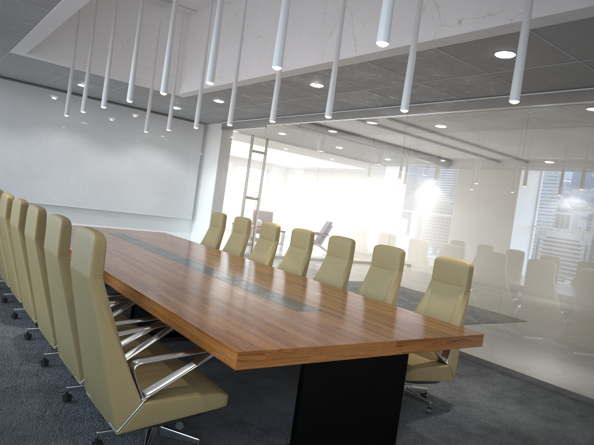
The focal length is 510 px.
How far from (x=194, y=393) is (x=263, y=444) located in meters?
0.76

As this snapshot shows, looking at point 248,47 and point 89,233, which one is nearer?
point 89,233

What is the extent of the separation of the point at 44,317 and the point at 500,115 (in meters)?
5.81

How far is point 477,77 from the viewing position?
20.0 ft

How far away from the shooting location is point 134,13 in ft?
29.8

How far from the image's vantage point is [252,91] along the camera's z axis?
8.65 m

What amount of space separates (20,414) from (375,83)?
219 inches

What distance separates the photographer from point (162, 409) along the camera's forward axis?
307 centimetres

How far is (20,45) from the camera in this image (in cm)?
762

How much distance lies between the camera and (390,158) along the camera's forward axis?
324 inches

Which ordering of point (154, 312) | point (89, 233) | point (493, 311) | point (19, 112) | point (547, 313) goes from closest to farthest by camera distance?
point (89, 233) < point (154, 312) < point (547, 313) < point (493, 311) < point (19, 112)

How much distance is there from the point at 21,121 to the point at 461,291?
9.84 m

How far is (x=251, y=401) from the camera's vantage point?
4377 millimetres

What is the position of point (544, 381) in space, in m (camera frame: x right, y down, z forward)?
(2.88, 1.85, 5.99)

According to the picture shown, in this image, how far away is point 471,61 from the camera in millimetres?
5509

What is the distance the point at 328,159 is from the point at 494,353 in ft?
14.8

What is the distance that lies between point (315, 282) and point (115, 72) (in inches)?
227

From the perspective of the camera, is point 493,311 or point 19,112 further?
point 19,112

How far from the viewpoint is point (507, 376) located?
6284 millimetres

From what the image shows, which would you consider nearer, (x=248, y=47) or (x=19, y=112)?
(x=248, y=47)

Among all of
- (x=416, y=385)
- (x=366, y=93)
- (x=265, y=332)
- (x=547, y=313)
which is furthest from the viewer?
(x=366, y=93)

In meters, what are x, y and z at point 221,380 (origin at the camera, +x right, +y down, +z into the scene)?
(-0.70, 1.47, 4.79)

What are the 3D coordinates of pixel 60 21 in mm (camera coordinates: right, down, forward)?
(-2819, -2397, 6134)
